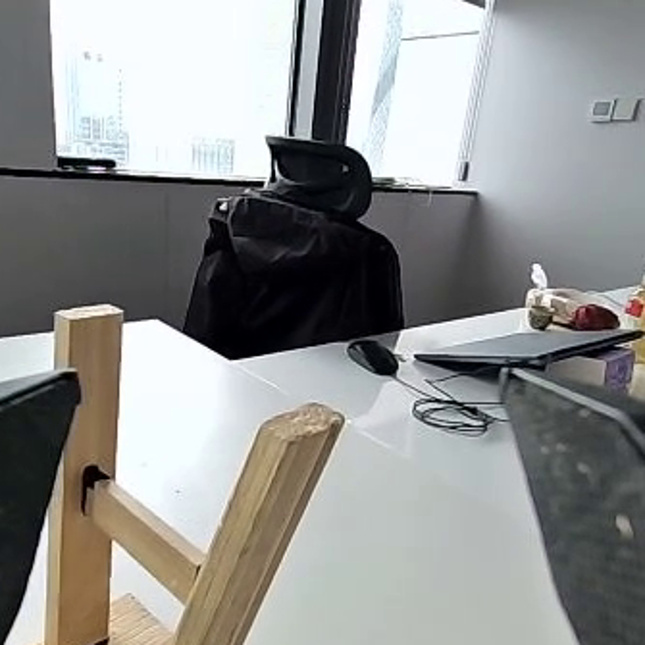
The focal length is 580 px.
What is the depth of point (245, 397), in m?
0.804
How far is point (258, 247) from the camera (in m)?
1.119
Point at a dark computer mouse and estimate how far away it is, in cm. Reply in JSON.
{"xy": [366, 353], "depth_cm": 95.7}
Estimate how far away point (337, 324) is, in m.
1.084
